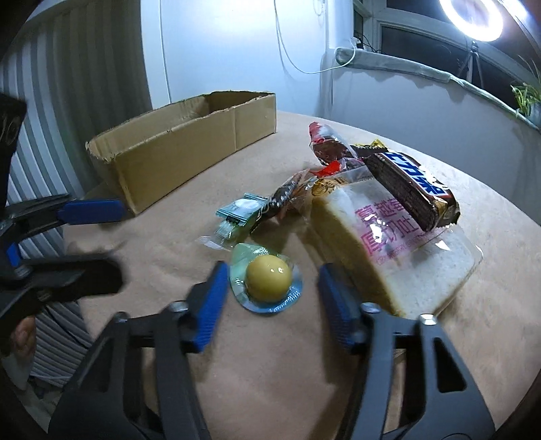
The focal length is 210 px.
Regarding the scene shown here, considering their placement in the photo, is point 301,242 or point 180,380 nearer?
point 180,380

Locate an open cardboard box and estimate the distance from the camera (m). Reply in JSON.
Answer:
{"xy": [176, 152], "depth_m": 0.181}

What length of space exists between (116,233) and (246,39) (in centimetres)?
46.9

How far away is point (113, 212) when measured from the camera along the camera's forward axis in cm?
13.3

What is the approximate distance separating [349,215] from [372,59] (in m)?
0.73

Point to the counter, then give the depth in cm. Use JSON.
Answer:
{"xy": [338, 372], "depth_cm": 7.8}

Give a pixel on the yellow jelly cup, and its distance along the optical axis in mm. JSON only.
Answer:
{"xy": [268, 276], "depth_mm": 106}

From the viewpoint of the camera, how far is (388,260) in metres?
0.09

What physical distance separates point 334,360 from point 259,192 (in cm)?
15.0

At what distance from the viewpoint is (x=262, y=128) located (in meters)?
0.28

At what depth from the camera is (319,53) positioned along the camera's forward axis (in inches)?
22.40

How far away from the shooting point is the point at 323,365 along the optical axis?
82 millimetres

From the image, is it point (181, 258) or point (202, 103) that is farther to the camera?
point (202, 103)

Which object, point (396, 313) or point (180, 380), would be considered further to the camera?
point (396, 313)

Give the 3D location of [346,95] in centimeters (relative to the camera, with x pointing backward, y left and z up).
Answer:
(-65.5, -28.3, 44.5)

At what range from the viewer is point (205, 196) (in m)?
0.19

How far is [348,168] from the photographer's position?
0.14 m

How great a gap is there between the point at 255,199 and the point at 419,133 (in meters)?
0.70

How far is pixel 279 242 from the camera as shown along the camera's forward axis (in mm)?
145

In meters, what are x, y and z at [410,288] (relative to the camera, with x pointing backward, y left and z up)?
(-0.079, -0.067, -0.035)
